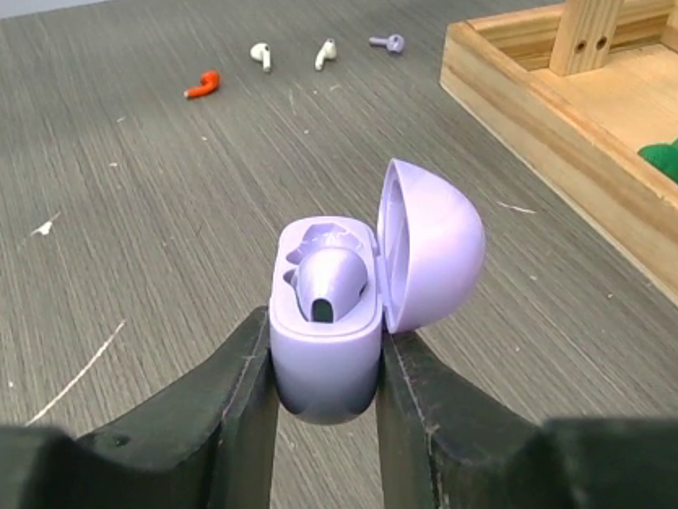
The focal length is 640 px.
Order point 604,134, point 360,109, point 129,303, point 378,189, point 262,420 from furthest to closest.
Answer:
1. point 360,109
2. point 378,189
3. point 604,134
4. point 129,303
5. point 262,420

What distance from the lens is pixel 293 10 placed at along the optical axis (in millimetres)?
607

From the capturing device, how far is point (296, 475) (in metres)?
0.274

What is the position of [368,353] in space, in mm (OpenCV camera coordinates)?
(5, 17, 111)

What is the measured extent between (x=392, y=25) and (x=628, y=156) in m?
0.302

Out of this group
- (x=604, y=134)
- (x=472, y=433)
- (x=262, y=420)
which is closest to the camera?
(x=472, y=433)

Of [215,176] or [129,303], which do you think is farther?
[215,176]

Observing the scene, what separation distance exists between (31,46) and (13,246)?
25.9cm

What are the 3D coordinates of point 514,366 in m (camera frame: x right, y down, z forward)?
(0.087, 0.056, 0.318)

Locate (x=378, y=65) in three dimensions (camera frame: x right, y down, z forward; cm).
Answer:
(3.3, -15.8, 53.4)

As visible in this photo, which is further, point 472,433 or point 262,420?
point 262,420

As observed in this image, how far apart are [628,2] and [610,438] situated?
22.79 inches

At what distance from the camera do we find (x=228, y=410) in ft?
0.286

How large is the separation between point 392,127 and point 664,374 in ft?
0.813

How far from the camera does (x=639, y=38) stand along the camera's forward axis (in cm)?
55.0

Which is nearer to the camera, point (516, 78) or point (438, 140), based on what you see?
point (516, 78)

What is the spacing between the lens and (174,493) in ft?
0.180

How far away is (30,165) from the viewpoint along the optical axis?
425 millimetres

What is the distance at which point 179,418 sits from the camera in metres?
0.083

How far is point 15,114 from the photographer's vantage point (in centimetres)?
46.9

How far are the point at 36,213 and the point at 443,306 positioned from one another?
351mm

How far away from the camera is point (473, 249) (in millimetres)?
111

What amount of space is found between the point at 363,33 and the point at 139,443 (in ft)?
1.811
